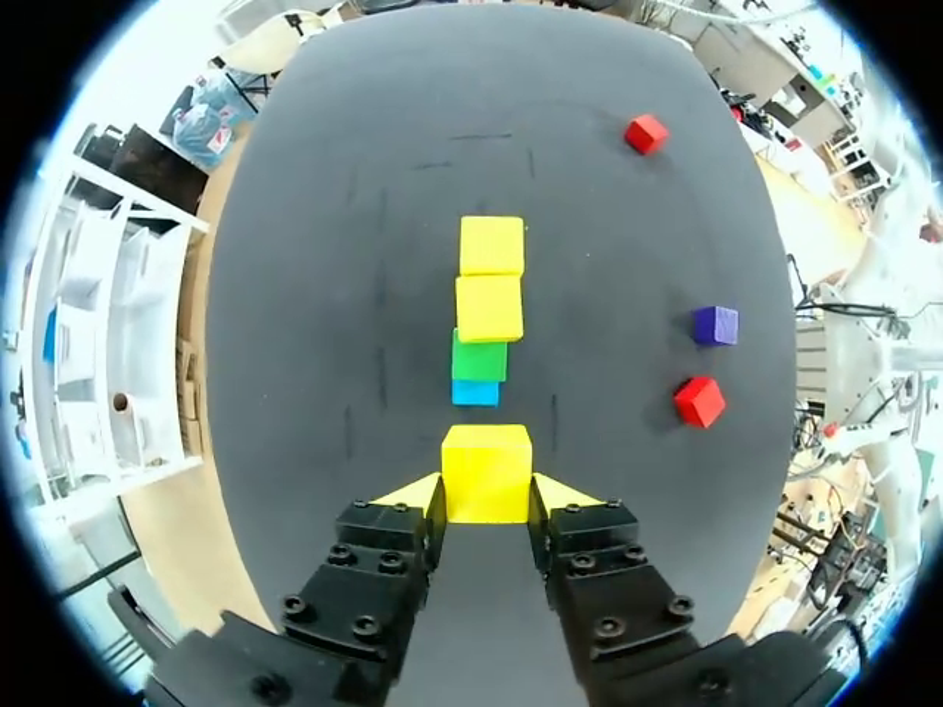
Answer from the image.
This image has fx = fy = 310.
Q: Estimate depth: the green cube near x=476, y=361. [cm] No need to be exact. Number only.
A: 17
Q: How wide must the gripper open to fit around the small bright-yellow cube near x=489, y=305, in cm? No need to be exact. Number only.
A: 3
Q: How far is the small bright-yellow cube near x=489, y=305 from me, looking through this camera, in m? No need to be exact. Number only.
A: 0.14
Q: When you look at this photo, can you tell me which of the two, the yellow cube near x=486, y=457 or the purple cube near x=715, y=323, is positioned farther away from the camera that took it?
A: purple cube
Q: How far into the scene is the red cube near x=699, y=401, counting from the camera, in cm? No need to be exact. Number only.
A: 20
